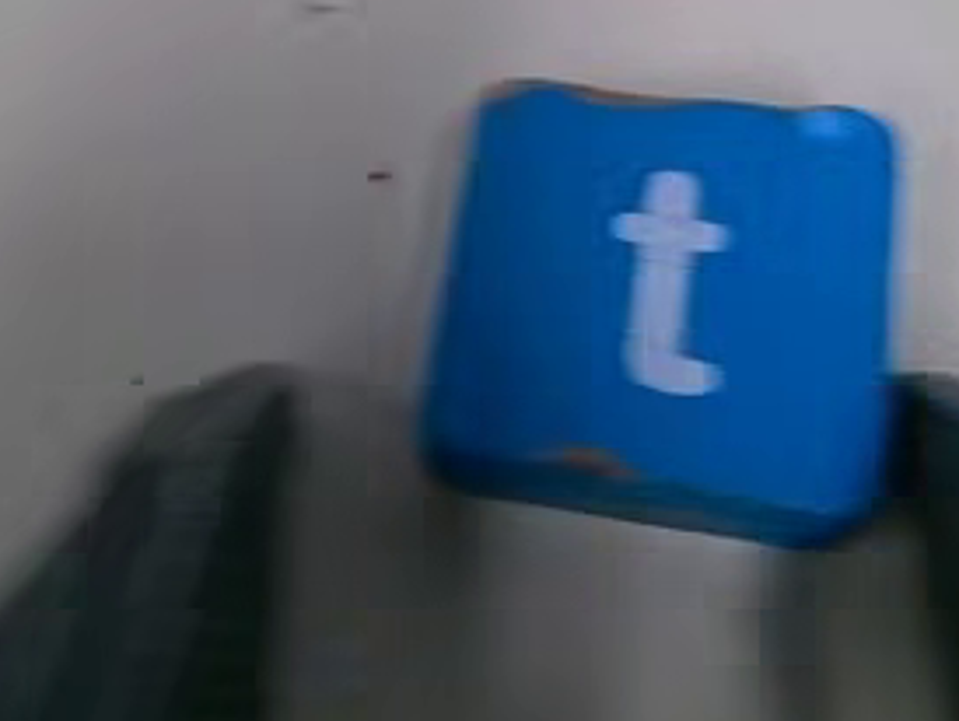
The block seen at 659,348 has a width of 3.1cm.
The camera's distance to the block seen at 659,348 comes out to 9.6cm.
